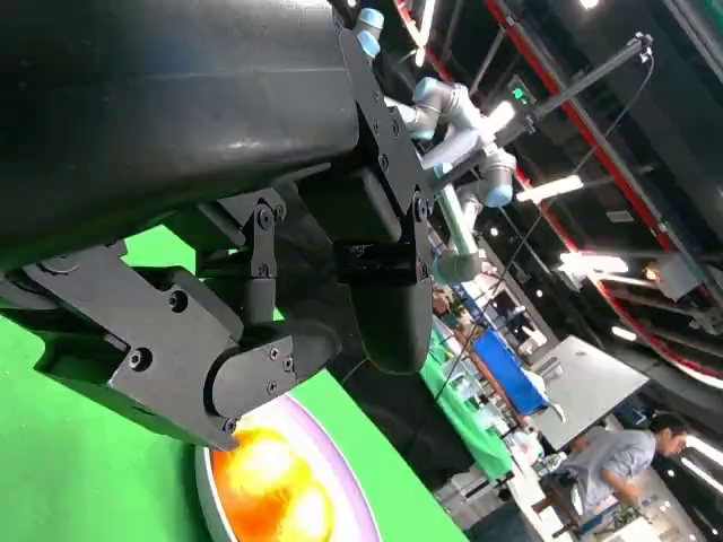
Where in the image do you see the plate, and how far from the camera (in meters)? If it isn't there, say unknown. -> (355,486), 0.41 m
